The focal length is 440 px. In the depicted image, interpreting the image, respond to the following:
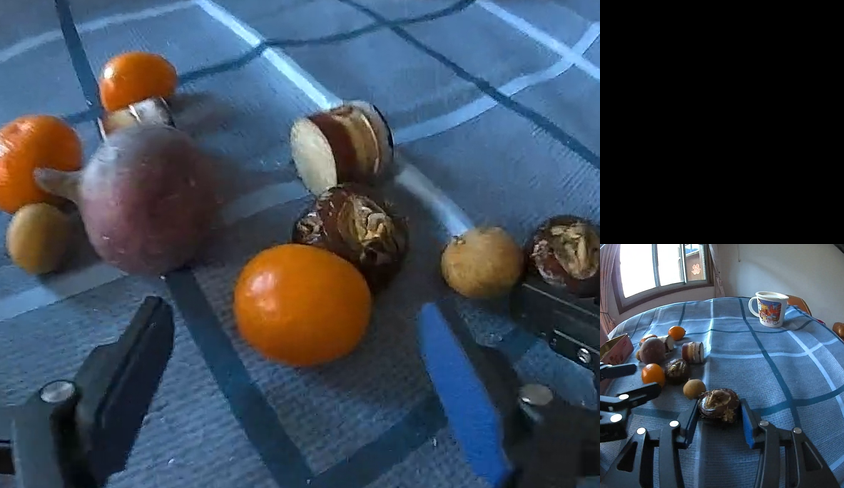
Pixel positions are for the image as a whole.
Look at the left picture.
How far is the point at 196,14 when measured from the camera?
0.282m

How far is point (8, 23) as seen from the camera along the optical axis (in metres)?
0.244

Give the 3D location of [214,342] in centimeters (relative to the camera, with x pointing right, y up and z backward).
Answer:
(-2.8, -3.2, -14.0)

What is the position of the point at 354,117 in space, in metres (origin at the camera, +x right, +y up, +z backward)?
(0.021, 0.048, -0.163)

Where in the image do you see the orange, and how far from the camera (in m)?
[302, 304], 0.118 m

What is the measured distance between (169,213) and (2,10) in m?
0.276

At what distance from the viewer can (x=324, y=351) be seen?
4.83 inches

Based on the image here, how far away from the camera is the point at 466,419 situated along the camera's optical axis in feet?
0.277

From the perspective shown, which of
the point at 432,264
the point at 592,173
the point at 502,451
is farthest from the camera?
the point at 592,173

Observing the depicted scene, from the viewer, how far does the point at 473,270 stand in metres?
0.138

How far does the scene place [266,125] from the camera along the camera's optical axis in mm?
206

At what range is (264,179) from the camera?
185 mm

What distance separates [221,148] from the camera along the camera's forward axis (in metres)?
0.196

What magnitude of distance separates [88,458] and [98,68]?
0.247m

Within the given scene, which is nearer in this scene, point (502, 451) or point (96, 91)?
point (502, 451)

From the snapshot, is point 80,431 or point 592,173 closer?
point 80,431

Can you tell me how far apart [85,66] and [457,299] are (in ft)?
0.823
